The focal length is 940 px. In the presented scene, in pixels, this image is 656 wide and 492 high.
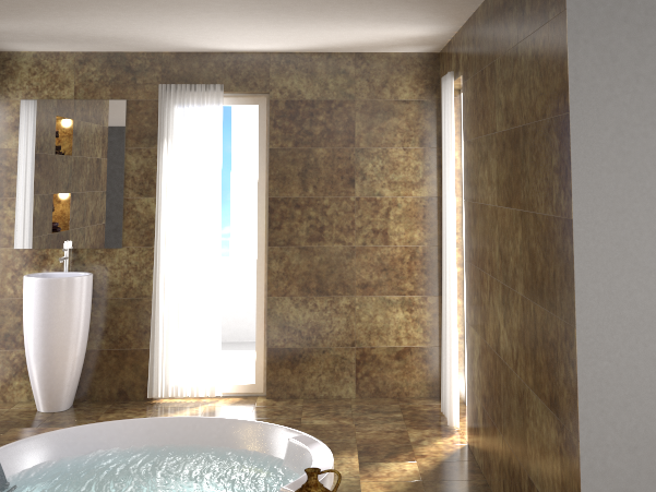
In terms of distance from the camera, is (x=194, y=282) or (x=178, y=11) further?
(x=194, y=282)

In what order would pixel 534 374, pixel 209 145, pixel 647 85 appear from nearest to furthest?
pixel 647 85 → pixel 534 374 → pixel 209 145

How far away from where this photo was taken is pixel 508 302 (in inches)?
174

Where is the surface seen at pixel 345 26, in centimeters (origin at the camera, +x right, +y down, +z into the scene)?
(10, -135, 572)

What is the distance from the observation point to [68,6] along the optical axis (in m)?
5.04

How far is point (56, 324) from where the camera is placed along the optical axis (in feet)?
21.7

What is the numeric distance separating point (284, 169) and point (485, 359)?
2.45m

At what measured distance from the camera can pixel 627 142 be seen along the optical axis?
124 inches

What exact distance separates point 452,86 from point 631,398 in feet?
10.5

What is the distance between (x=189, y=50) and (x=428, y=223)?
7.11 ft

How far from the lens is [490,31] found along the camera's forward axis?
4.65 metres

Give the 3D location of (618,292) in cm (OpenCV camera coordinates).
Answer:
(97, 15, 319)

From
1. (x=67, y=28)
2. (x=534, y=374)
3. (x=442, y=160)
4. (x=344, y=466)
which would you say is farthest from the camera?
(x=442, y=160)

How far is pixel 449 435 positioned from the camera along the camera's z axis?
6081 millimetres

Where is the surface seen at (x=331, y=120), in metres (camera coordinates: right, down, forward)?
(0.02, -0.92, 6.95)

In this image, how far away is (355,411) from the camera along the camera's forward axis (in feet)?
22.0

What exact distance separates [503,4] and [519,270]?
4.01ft

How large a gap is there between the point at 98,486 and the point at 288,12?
261 cm

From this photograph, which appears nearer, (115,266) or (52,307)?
(52,307)

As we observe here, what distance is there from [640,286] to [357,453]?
2.47 m

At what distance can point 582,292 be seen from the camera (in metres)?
3.19

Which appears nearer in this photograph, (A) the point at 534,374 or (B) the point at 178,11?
(A) the point at 534,374

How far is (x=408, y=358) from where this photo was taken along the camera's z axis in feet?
23.2
